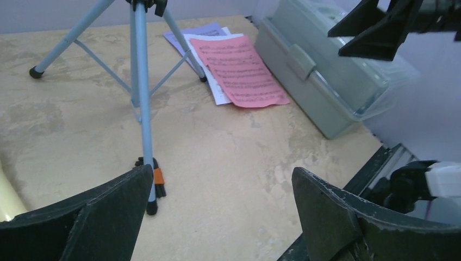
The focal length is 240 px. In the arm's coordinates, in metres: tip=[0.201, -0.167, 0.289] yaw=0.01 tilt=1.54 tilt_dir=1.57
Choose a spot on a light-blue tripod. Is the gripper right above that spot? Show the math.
Light-blue tripod: pixel (138, 29)
Going straight down, the gripper lands: below the picture
Offset right in the picture ≈ -0.106 m
Offset up in the picture ≈ 0.216 m
Picture right, in the arm's axes = (cos(yaw), sin(yaw)) = (cos(0.01), sin(0.01)) = (1.000, 0.010)
Picture up, in the arm's axes = (-sin(yaw), cos(yaw)) = (-0.010, 1.000)
Move = offset right × picture right + offset up × picture up = -0.106 × (1.000, 0.010) + 0.216 × (-0.010, 1.000) = (-0.108, 0.215) m
New position = tip + move = (0.201, -0.167) + (-0.108, 0.215) = (0.093, 0.048) m
Length of the move = √((-0.108)² + 0.215²) = 0.241 m
Lined up (within 0.02 m)? 0.241 ≥ 0.02, so no
